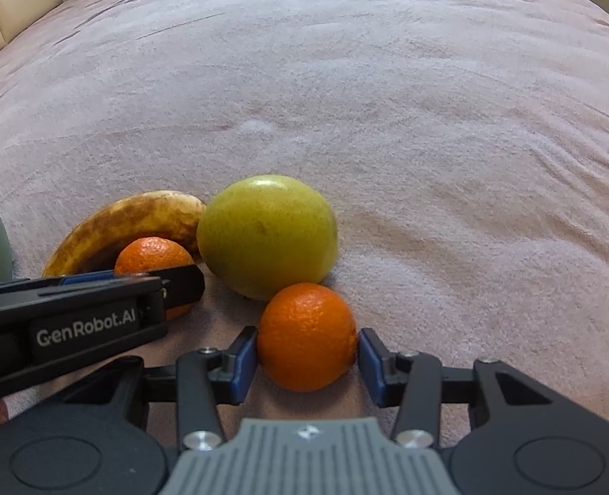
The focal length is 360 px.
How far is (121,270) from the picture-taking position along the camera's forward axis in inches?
6.51

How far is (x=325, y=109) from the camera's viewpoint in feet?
0.875

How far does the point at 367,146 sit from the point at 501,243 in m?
0.109

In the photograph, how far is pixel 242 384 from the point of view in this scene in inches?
3.97

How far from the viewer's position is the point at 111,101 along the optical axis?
338mm

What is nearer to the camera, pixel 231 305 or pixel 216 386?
pixel 216 386

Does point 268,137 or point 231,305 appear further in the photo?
point 268,137

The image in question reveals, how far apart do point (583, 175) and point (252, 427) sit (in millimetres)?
269

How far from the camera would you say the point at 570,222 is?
182 millimetres

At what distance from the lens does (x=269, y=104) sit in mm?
283

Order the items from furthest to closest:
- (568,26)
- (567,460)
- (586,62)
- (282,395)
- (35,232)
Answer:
1. (568,26)
2. (586,62)
3. (35,232)
4. (282,395)
5. (567,460)

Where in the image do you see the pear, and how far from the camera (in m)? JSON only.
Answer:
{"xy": [267, 235], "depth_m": 0.149}

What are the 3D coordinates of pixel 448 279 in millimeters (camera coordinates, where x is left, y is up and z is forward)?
(-74, -17, 177)

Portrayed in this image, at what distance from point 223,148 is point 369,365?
200 millimetres

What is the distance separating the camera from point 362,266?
0.610 ft

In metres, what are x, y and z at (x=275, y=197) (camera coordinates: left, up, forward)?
(0.012, 0.021, 0.153)

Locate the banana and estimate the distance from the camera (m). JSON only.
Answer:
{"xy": [131, 225], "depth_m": 0.188}

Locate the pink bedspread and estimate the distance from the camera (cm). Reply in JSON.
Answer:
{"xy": [363, 95], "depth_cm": 27.3}

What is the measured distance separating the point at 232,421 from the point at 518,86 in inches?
13.67

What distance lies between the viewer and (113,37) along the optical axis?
1.604ft
